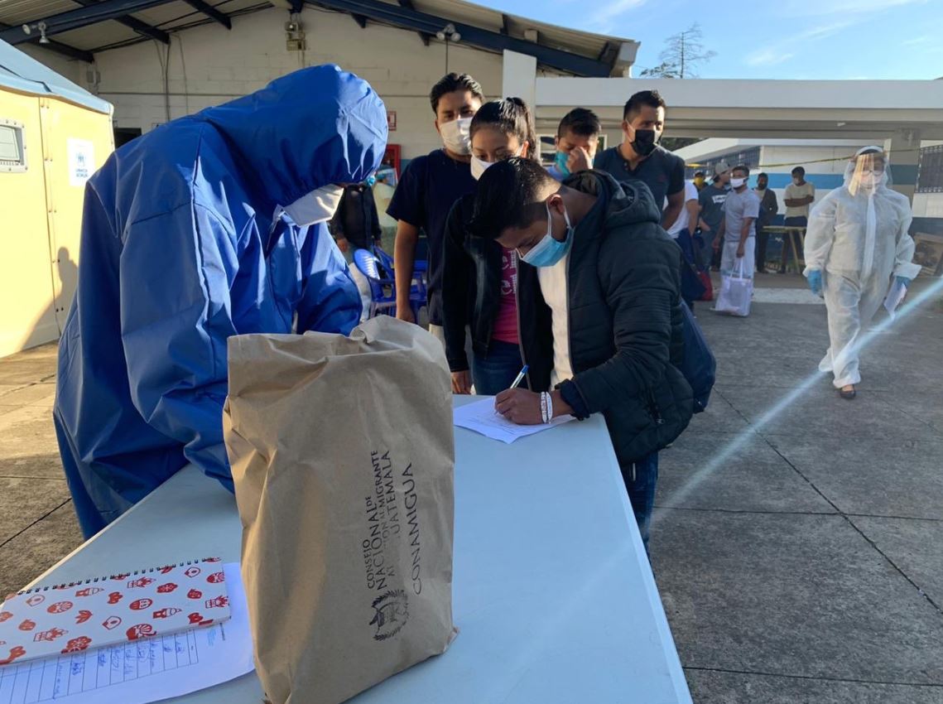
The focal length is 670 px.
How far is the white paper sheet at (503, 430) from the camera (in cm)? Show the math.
Endpoints: (453, 418), (573, 419)
Real span ≈ 31.9 cm
Span in pixels = √((573 − 453)² + (419 − 418)²) = 120 px
Distance = focal length × real span / span in pixels = 670 × 31.9 / 120 = 178.1 cm
